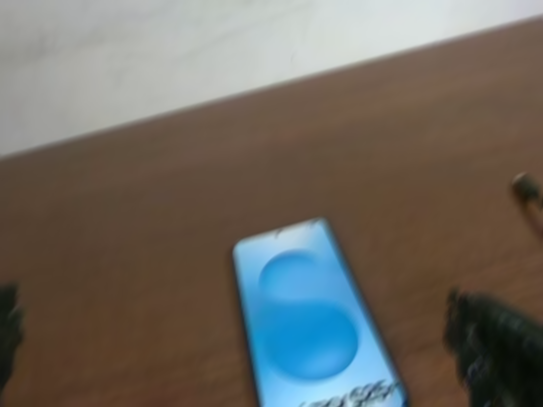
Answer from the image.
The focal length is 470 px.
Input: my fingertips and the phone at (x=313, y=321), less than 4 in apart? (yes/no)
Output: no
